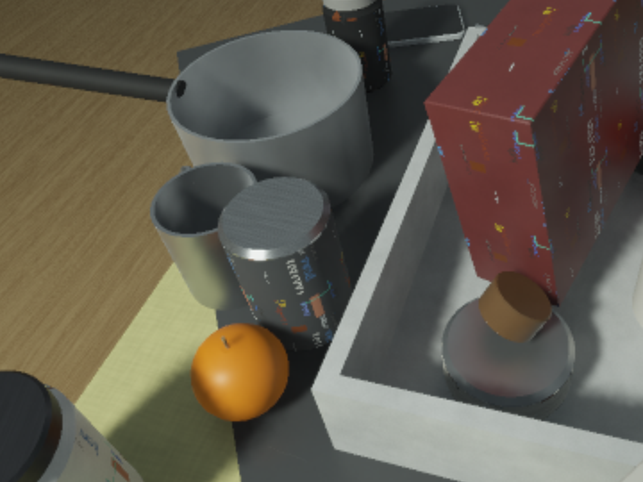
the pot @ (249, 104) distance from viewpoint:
66cm
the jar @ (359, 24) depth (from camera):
61cm
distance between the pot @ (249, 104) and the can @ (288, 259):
30cm
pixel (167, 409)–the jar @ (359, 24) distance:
39cm
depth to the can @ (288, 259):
40cm
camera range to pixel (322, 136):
51cm
